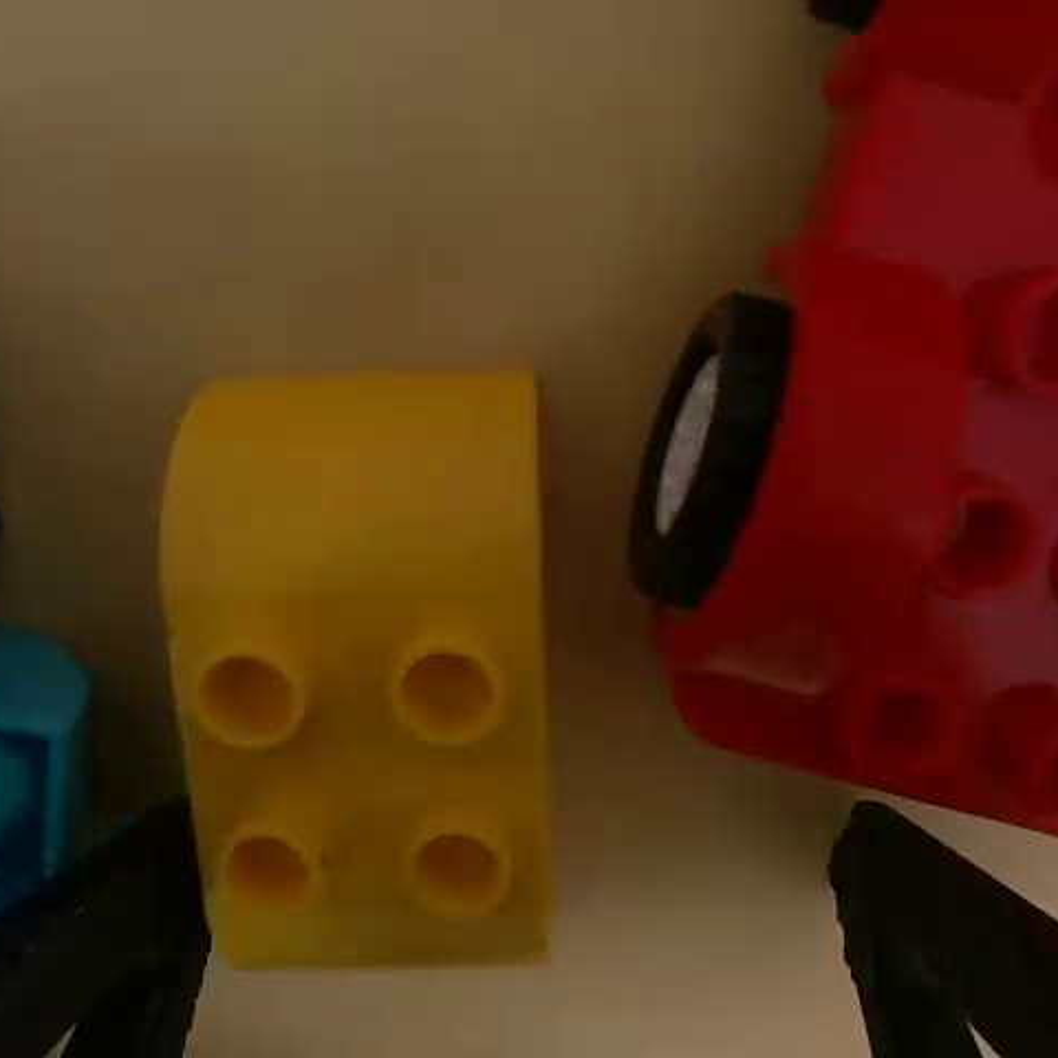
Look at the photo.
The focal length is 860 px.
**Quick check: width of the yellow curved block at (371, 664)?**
3.1 centimetres

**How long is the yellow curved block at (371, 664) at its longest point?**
5.5 centimetres

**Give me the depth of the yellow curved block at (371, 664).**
7.1 centimetres

